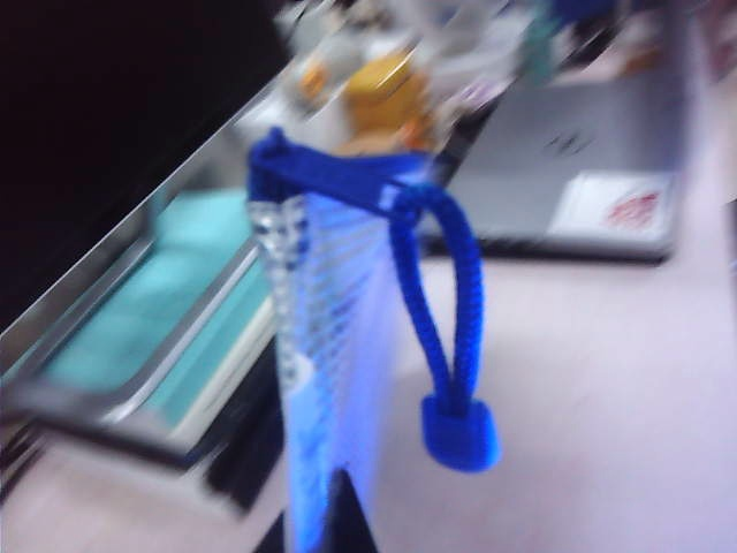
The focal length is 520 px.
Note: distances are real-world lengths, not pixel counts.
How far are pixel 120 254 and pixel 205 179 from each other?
0.649 ft

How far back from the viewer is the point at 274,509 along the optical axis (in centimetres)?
37.7

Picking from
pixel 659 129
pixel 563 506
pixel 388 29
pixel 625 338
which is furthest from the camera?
pixel 388 29

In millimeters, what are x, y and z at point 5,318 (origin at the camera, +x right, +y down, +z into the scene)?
(-231, 25, 325)

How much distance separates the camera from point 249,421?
39.6 cm

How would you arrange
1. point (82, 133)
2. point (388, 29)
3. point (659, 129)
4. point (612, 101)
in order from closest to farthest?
point (82, 133), point (659, 129), point (612, 101), point (388, 29)

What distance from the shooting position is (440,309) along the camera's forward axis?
47.8 cm

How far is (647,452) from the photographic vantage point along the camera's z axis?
0.334m

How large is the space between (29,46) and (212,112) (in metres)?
0.160

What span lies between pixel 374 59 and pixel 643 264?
41.3 centimetres

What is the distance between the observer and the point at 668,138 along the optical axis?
1.786 feet

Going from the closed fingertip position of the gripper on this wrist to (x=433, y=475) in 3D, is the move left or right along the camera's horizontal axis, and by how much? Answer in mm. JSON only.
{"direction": "right", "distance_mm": 47}

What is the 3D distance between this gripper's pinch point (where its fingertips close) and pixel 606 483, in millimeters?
291

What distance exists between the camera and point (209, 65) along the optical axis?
0.460m

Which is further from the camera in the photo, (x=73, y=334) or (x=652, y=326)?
(x=73, y=334)

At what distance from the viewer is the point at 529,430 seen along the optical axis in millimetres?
367

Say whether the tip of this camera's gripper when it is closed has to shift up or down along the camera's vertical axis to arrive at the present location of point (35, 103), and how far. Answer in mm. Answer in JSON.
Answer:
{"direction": "up", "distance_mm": 148}

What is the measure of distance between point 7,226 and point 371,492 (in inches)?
11.40

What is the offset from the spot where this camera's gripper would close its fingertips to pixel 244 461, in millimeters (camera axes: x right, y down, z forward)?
(-89, 97, 290)

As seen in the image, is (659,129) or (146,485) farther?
(659,129)

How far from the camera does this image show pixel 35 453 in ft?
1.589

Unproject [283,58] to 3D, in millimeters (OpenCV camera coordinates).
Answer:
(-100, -232, 555)

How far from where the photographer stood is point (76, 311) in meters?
0.465

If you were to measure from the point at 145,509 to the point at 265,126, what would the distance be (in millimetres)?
429

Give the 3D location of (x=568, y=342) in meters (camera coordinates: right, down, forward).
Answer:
(0.149, 0.051, 0.412)

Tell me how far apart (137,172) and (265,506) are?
0.268 m

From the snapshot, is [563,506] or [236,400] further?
[236,400]
